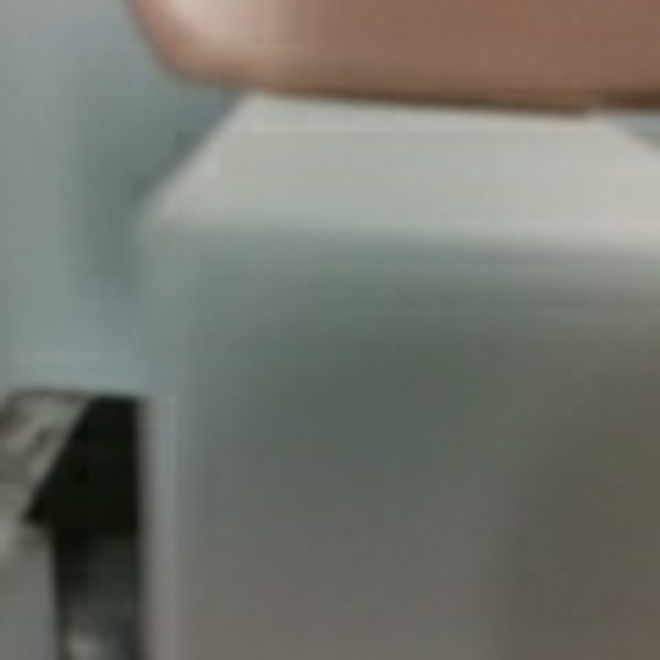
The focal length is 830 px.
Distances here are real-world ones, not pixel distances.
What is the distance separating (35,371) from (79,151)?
0.180 feet

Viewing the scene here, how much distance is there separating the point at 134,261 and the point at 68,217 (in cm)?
1.7

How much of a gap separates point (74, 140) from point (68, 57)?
0.054 feet

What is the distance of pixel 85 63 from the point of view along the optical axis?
17.2cm

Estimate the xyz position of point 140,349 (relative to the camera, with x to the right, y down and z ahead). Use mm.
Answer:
(-52, -2, 199)

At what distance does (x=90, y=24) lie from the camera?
0.555 ft

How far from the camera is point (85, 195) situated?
184mm

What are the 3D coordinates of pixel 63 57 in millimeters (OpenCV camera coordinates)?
(-60, -61, 172)

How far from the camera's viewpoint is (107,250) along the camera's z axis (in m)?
0.189

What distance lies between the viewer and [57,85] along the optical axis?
0.572ft

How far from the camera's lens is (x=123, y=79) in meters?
0.173

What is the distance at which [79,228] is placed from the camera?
7.35 inches

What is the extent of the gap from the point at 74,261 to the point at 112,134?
0.100 feet

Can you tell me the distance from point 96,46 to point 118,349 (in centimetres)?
6.7

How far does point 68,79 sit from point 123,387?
71 millimetres

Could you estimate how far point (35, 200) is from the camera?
18.4 cm

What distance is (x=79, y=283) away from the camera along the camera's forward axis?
192 millimetres

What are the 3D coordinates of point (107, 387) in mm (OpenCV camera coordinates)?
(-61, 8, 203)
